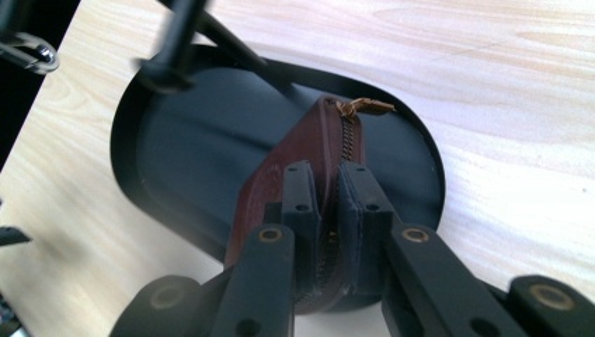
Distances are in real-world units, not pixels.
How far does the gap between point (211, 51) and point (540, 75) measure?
9.77 inches

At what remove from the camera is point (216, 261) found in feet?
0.823

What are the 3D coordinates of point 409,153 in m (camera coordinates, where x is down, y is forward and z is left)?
(-0.010, 0.205, -0.075)

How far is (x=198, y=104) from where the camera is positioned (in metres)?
0.288

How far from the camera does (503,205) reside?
0.596 ft

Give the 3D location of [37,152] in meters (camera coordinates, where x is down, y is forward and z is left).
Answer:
(-0.020, 0.390, 0.335)

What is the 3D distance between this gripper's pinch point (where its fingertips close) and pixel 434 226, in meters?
0.116

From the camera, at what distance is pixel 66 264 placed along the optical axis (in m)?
0.328

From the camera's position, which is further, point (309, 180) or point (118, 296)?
point (118, 296)

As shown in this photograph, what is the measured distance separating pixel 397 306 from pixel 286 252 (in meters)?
0.028

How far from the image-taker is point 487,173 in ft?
0.616

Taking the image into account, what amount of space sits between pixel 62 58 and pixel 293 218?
0.480 meters

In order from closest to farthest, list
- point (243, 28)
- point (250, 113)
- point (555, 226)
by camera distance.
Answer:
1. point (555, 226)
2. point (250, 113)
3. point (243, 28)

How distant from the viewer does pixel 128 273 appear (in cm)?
29.0

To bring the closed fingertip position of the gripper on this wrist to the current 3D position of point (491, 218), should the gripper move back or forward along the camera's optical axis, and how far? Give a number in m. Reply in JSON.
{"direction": "forward", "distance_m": 0.071}

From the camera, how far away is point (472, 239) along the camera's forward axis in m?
0.185

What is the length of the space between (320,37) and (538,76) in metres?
0.153

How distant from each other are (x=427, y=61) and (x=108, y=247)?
33.5 cm

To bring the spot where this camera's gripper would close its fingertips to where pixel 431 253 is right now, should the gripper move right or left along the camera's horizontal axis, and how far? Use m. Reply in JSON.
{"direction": "right", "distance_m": 0.019}

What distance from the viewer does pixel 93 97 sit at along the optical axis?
0.360 meters

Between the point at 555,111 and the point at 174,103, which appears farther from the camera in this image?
the point at 174,103

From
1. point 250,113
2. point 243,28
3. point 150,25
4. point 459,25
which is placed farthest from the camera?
point 150,25

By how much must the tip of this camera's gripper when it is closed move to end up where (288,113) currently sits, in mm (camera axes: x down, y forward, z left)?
(-51, 135, 16)

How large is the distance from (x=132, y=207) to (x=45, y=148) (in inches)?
7.31

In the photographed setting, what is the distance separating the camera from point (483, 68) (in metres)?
0.198

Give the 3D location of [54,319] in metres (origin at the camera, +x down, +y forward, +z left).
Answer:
(0.161, 0.322, 0.258)

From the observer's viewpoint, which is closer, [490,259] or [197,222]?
[490,259]
